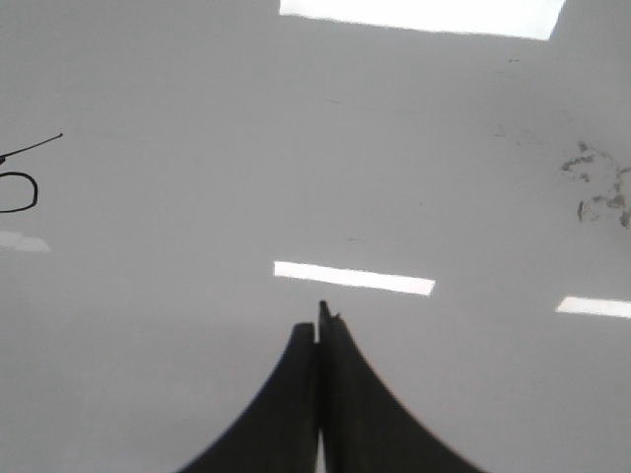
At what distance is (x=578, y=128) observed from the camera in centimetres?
35.1

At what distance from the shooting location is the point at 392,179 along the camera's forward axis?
34.4 cm

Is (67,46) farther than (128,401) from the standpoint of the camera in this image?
Yes

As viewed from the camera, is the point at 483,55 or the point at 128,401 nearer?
the point at 128,401

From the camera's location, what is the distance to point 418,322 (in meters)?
0.33

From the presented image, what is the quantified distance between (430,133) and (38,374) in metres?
0.31

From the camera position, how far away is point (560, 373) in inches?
12.78

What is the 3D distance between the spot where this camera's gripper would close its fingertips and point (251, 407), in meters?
0.04

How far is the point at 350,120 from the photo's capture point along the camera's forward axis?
0.35 metres

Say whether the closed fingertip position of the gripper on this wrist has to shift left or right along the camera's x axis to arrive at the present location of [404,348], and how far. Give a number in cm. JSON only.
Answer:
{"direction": "right", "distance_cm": 5.9}

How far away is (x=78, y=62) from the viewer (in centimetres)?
35.6

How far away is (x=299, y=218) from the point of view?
1.116 ft

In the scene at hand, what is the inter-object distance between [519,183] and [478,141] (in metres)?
0.04

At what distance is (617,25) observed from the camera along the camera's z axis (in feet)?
1.19

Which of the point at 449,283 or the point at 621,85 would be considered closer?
the point at 449,283

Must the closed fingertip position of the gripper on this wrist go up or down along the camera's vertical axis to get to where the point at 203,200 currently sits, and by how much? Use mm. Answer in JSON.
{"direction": "up", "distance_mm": 49}

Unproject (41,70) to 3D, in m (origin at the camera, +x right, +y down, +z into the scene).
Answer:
(-0.196, -0.112, 0.354)

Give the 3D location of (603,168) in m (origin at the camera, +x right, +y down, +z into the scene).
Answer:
(0.206, -0.040, 0.347)

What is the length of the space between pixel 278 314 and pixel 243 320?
0.080 feet

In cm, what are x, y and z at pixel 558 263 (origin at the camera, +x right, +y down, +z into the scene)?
(16.9, 2.6, 33.6)

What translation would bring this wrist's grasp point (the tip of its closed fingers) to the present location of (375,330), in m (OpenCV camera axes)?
(0.039, 0.039, 0.212)

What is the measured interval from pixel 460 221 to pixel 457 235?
0.033 feet

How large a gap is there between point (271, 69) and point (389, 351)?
217 mm

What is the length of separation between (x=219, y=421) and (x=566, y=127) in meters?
0.32

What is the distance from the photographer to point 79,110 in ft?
1.15
